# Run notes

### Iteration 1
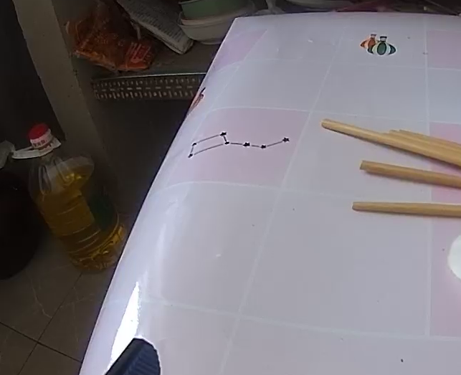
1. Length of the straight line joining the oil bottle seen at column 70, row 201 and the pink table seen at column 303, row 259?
722 millimetres.

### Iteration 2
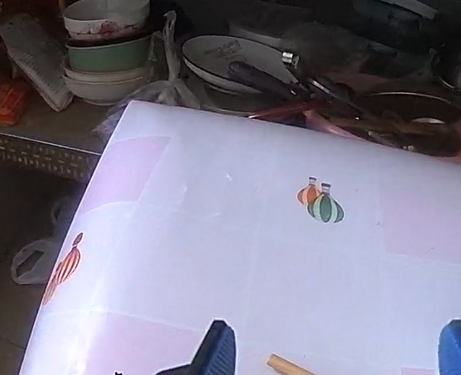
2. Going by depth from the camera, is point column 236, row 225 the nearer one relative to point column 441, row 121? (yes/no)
Yes.
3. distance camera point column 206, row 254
295 millimetres.
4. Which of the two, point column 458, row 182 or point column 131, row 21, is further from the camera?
Point column 131, row 21.
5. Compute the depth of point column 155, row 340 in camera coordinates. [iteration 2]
236 millimetres.
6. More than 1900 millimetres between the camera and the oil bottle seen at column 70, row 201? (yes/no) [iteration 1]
No.
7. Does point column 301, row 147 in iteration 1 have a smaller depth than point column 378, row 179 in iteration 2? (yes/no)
Yes.
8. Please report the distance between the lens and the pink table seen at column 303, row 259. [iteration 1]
243 millimetres.
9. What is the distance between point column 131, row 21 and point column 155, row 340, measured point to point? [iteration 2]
543 millimetres.
